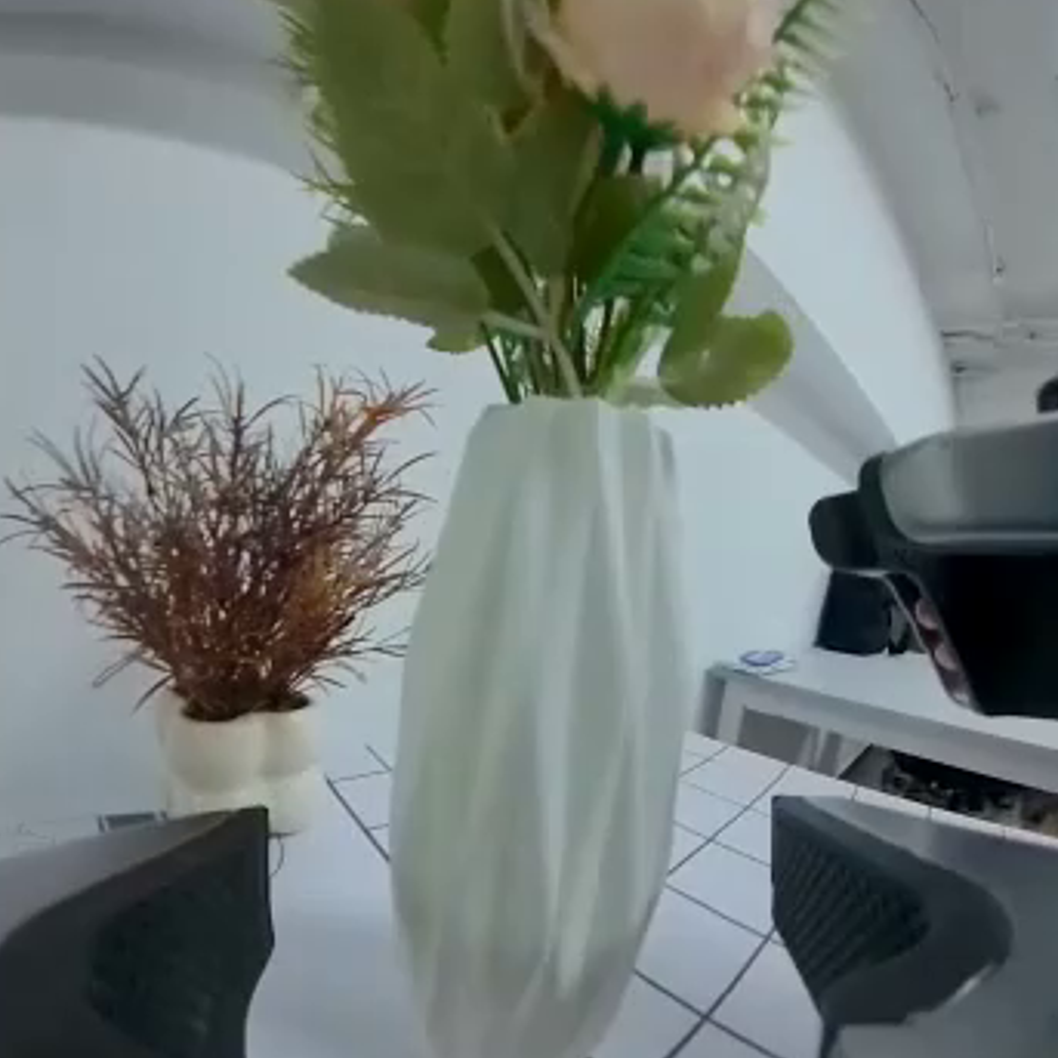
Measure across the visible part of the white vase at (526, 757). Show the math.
Physical size ≈ 6.1 cm
Edge pixels: (400, 746), (676, 771)
Size in pixels = √((676 − 400)² + (771 − 746)²) = 277 px
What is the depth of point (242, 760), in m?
0.210
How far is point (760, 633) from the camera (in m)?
1.084
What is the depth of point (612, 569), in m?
0.084
